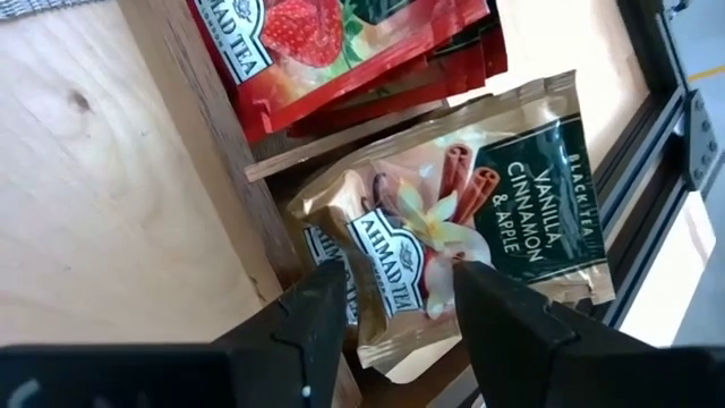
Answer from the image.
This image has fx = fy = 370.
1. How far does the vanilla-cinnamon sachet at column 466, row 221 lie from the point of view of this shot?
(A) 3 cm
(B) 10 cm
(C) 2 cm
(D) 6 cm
B
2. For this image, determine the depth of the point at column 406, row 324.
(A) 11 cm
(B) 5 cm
A
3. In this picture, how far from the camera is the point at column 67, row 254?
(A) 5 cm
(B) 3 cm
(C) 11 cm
C
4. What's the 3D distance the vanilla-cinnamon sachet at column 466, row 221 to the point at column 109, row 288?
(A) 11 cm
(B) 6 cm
A
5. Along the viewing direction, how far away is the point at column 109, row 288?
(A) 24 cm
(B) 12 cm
B
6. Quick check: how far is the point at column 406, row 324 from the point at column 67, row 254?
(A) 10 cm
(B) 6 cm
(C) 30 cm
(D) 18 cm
A
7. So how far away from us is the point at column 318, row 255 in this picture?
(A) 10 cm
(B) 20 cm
A
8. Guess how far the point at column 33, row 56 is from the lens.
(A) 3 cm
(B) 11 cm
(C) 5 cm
B
